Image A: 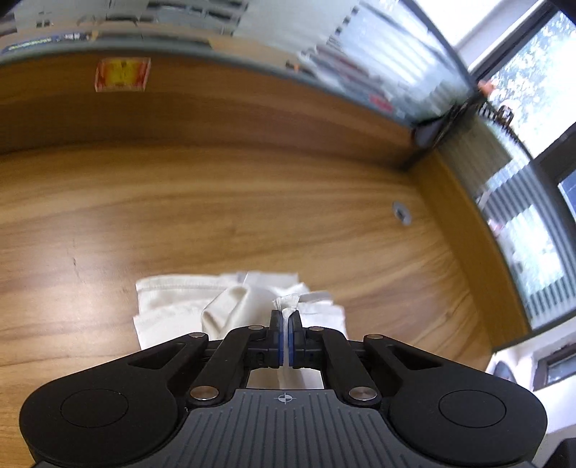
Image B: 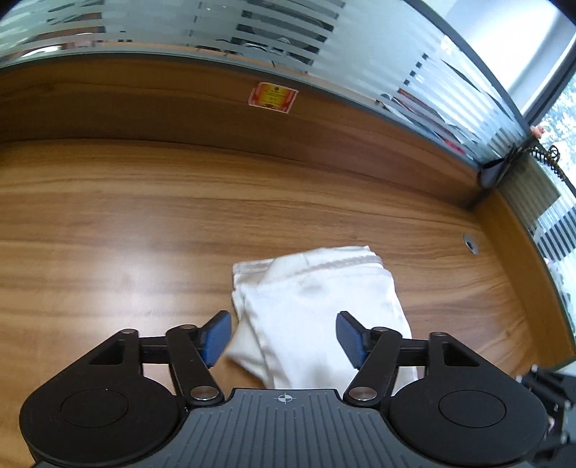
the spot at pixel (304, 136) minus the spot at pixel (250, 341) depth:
21.4 cm
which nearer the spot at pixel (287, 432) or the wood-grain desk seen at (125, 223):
The spot at pixel (287, 432)
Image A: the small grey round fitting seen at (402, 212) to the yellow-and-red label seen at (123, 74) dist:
58.6 cm
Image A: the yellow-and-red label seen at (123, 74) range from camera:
23.4 cm
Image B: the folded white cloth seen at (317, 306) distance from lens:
24.1 cm
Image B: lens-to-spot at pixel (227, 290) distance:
27.3 cm
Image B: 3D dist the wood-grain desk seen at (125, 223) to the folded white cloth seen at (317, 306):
22.4 cm
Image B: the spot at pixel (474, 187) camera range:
60.8 cm
